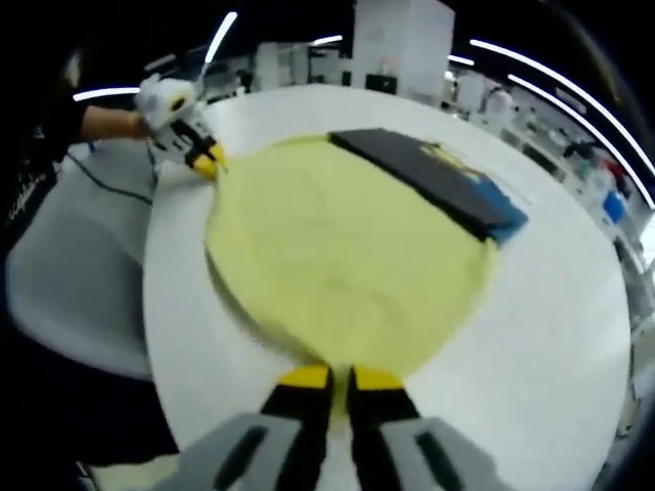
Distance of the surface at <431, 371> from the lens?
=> 11.2 centimeters.
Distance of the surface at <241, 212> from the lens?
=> 19.9 centimeters.
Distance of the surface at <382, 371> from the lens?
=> 9.5 centimeters.
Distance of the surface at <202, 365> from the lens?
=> 10.8 centimeters.
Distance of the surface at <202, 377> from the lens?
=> 10.3 centimeters.
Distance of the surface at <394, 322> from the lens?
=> 12.3 centimeters.
